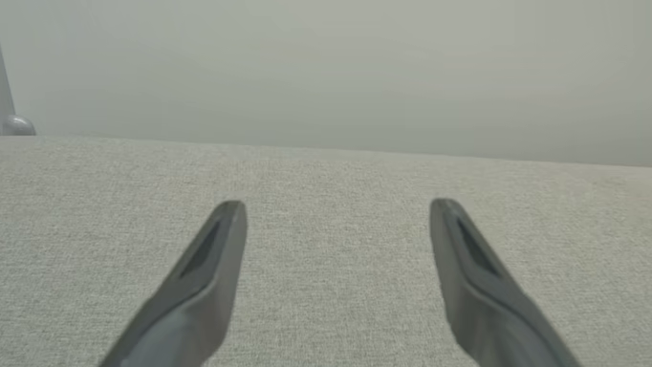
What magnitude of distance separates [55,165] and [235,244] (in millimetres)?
343

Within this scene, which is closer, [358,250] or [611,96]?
[358,250]

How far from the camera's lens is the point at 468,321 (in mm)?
83

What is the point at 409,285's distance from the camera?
0.969 ft

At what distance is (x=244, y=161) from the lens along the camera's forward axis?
1.345 feet

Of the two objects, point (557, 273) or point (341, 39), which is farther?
point (341, 39)

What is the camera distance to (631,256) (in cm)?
35.4

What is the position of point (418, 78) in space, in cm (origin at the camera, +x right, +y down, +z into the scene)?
(13.1, -14.9, 66.4)

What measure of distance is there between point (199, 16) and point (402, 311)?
19.12 inches

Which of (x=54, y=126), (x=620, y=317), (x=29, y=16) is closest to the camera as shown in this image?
(x=620, y=317)

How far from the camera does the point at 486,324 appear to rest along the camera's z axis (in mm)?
78

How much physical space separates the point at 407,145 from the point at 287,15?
26.5cm

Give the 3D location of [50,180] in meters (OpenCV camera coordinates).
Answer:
(-0.211, -0.003, 0.351)

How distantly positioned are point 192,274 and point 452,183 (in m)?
0.370

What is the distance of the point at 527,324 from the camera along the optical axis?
74 millimetres

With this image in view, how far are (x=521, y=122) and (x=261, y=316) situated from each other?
58.4 cm

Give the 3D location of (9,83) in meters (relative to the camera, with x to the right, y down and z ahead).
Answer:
(-0.446, -0.141, 0.641)

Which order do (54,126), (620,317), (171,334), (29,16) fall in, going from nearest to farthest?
(171,334)
(620,317)
(29,16)
(54,126)

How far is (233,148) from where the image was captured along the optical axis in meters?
0.435

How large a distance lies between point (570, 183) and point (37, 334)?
0.455 metres

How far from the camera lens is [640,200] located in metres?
0.447

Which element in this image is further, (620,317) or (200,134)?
(200,134)

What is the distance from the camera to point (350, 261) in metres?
0.307
